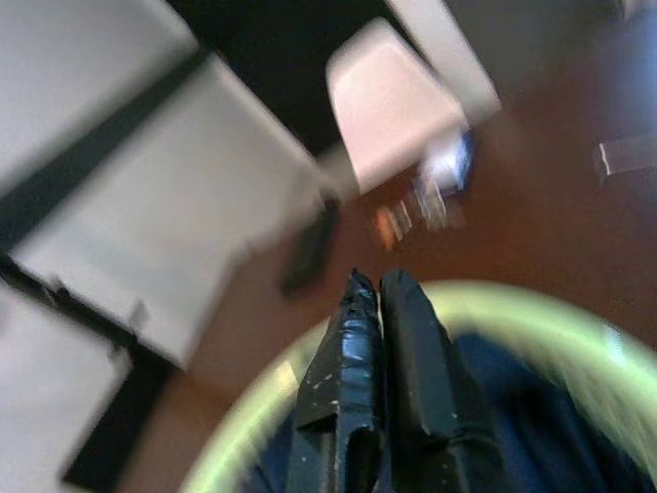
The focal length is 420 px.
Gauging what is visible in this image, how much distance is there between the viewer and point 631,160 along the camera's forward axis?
33.7 centimetres

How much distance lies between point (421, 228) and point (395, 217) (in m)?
0.07

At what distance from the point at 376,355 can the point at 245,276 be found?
2.552 ft

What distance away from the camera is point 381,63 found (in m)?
1.04

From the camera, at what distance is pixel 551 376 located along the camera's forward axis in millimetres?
170

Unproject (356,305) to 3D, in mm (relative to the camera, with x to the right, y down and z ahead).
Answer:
(5, 12, 84)

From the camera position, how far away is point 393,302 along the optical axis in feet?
0.27

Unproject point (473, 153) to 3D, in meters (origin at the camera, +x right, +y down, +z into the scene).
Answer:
(0.181, -0.115, 0.523)

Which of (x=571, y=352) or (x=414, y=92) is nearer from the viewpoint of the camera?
(x=571, y=352)

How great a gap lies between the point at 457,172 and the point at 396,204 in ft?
0.33

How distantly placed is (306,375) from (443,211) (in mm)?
440

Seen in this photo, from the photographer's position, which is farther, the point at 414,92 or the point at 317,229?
the point at 414,92

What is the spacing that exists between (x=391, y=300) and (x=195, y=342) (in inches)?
31.35

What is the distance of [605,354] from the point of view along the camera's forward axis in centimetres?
14.7

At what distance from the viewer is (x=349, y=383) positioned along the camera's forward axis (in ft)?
0.21

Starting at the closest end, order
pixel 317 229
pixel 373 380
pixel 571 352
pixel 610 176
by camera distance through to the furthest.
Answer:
pixel 373 380 < pixel 571 352 < pixel 610 176 < pixel 317 229

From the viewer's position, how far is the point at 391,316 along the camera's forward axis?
8.0 cm

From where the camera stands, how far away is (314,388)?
0.224ft

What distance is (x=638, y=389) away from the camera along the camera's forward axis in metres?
0.13

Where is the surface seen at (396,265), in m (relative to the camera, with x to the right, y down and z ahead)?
(0.077, 0.024, 0.481)

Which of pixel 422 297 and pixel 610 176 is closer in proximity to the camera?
pixel 422 297

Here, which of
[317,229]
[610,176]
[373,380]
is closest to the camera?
[373,380]

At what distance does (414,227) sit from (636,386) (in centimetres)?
38.1
